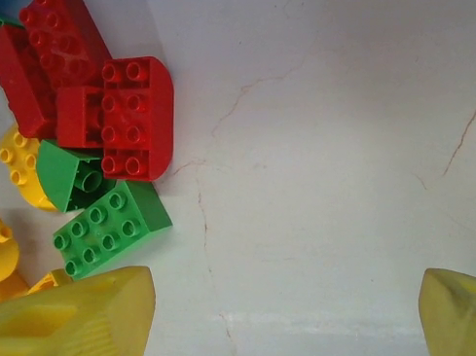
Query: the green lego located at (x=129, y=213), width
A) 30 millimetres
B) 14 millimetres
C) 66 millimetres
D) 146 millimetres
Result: A
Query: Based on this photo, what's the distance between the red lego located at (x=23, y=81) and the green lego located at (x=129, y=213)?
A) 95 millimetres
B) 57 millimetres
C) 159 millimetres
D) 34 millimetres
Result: A
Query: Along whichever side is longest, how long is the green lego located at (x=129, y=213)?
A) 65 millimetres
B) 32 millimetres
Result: A
